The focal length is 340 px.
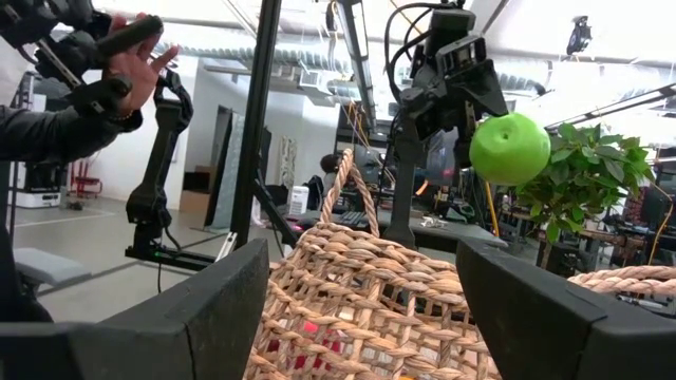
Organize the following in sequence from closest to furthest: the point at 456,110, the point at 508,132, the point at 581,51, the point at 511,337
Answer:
1. the point at 511,337
2. the point at 508,132
3. the point at 456,110
4. the point at 581,51

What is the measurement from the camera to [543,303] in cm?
6.9

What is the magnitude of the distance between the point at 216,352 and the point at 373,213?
41.2cm

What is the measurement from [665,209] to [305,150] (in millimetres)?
4637

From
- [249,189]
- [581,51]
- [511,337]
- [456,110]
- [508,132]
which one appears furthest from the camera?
[581,51]

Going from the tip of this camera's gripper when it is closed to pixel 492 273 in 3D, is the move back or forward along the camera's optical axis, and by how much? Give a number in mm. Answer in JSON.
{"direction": "back", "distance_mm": 23}

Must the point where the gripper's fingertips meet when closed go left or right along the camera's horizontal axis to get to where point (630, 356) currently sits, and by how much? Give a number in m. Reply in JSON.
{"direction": "right", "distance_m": 0.034}

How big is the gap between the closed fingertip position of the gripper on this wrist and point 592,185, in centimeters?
57.2

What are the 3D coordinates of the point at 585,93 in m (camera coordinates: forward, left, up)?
(4.453, -3.281, 1.302)

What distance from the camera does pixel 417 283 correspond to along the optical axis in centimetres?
22.0

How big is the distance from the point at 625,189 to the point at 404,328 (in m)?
0.518

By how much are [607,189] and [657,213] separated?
184.73 inches

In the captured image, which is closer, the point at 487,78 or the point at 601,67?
the point at 487,78

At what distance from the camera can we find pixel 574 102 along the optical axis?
4.499m

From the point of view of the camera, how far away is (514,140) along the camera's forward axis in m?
0.367

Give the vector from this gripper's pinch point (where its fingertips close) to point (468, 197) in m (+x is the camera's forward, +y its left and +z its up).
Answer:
(1.411, -0.581, -0.004)

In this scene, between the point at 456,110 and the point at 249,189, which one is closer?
the point at 456,110

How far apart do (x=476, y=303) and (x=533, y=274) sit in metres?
0.022

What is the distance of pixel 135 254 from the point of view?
853 millimetres

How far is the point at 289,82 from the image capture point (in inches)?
221.69

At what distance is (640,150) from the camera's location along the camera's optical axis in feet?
1.744

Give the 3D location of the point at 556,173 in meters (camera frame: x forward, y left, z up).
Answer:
(0.542, -0.352, 0.031)

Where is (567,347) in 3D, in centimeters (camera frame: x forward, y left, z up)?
(6.3, -4.3, -2.9)

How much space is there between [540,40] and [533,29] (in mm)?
261

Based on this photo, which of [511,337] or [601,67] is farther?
[601,67]

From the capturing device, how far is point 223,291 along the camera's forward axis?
0.072 m

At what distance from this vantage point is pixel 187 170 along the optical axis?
18.233ft
